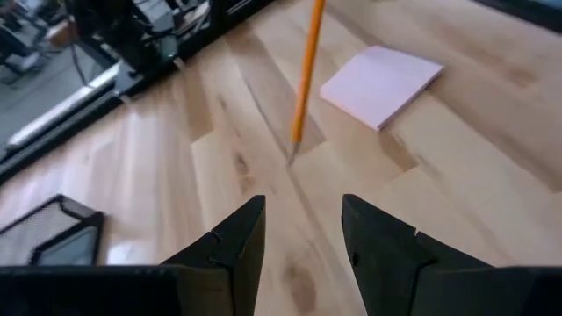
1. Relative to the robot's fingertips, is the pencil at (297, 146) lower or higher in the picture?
higher
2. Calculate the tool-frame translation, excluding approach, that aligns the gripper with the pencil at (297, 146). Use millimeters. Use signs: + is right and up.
3, -22
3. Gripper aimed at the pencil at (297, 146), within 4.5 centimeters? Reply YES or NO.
YES
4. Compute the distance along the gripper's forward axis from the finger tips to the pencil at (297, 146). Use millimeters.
156
